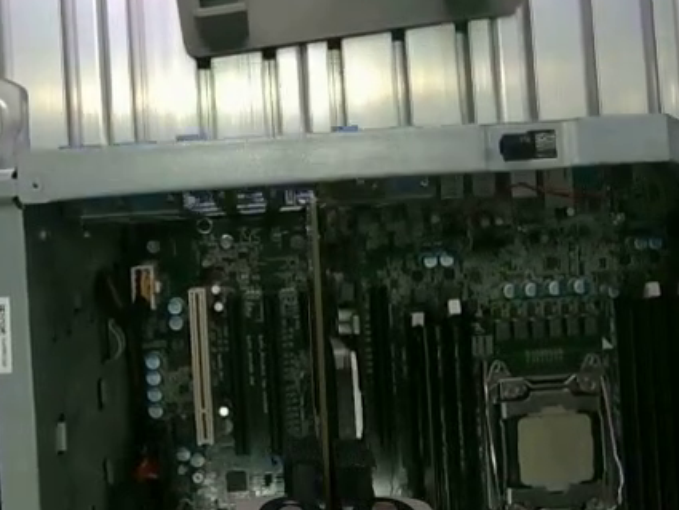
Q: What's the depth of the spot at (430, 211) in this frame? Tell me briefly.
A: It's roughly 0.371 m from the lens.
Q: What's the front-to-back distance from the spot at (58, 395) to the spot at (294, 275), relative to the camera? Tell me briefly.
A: Something like 0.130 m.
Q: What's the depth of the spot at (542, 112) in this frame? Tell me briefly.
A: Looks like 0.396 m.
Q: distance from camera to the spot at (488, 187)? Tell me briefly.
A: It's about 0.359 m away.
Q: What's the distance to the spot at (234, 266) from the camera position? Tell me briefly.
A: It's roughly 0.359 m from the lens.
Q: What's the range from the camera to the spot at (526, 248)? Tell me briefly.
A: It's about 0.379 m away.
